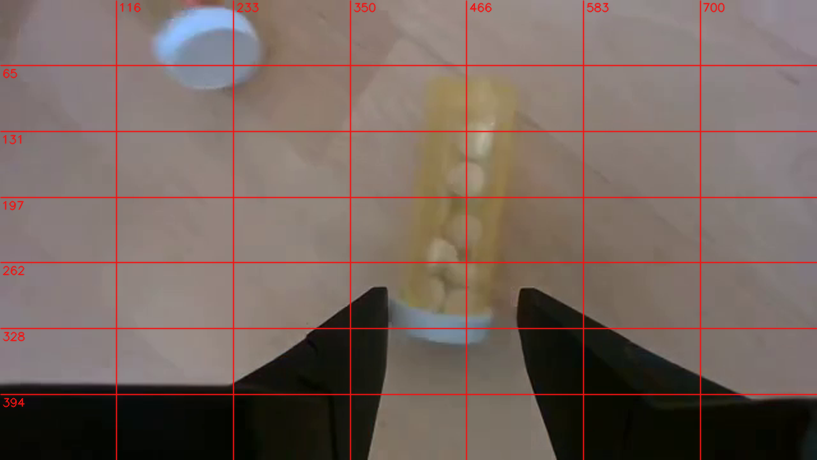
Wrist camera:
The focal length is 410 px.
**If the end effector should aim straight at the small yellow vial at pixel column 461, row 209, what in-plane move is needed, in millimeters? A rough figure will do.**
right 4 and up 21

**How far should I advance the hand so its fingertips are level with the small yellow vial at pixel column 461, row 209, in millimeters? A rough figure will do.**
20

